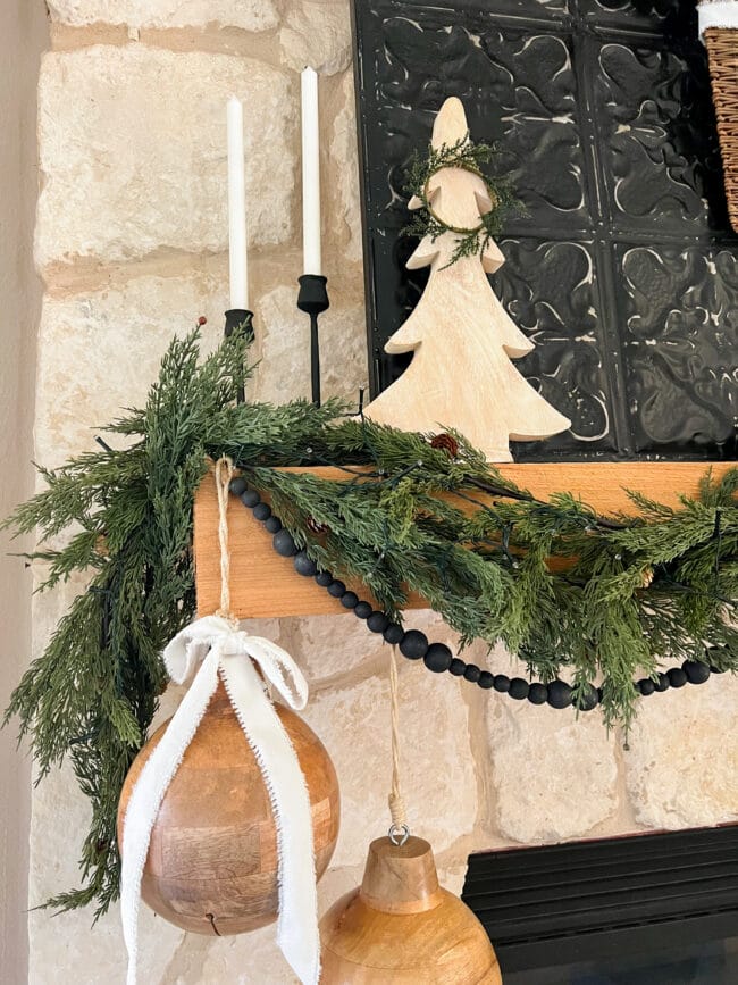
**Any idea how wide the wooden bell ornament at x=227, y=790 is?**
about 0.203 meters

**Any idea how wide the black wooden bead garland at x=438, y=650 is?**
about 0.029 meters

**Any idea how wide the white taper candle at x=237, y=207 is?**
about 0.019 meters

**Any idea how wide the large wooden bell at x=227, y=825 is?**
about 0.231 meters

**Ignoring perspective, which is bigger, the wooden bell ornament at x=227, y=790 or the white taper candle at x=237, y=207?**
the wooden bell ornament

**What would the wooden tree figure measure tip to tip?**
about 0.424 meters

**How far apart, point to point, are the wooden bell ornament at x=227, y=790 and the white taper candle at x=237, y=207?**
about 0.661 meters

